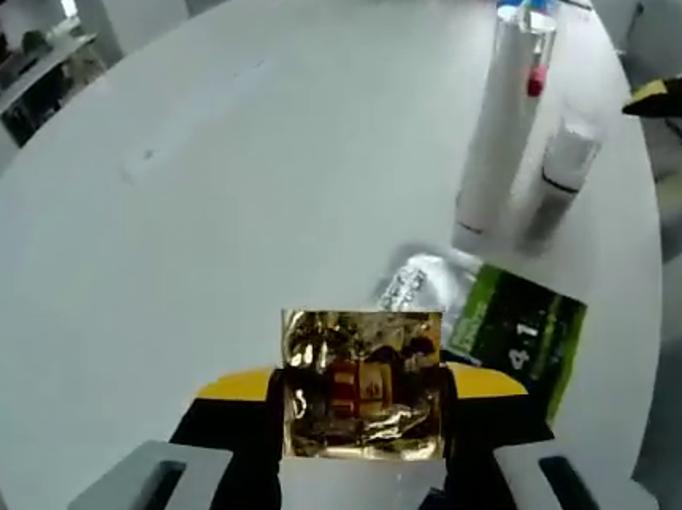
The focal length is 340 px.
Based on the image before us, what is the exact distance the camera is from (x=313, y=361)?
0.430 feet

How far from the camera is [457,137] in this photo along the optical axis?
12.85 inches

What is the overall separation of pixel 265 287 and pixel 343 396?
15.0cm

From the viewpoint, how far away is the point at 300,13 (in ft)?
2.05

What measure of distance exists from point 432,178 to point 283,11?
66.4 centimetres

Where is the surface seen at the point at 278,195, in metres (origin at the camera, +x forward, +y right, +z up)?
(0.308, -0.059, 0.055)

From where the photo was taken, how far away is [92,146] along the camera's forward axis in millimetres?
429

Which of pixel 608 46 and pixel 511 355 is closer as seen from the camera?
pixel 511 355

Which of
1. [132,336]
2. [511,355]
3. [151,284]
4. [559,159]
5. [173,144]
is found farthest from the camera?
[173,144]

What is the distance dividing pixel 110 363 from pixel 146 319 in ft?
0.18

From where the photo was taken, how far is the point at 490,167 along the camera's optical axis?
173 mm

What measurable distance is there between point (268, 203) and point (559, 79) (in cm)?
46.5

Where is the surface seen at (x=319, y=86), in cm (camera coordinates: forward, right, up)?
(41.1, -3.0, 22.6)

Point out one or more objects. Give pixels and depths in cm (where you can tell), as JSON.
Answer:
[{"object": "gold jar", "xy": [363, 385], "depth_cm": 12.4}, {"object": "green sachet", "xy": [521, 328], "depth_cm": 21.0}, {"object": "tall white tube", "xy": [503, 122], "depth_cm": 14.4}, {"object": "smaller bottle", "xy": [563, 173], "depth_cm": 16.7}, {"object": "clear wrapper", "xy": [422, 277]}, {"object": "round white table", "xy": [208, 154], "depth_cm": 35.8}]

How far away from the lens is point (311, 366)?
13.0 centimetres

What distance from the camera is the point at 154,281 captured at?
27.2 cm

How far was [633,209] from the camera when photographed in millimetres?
249
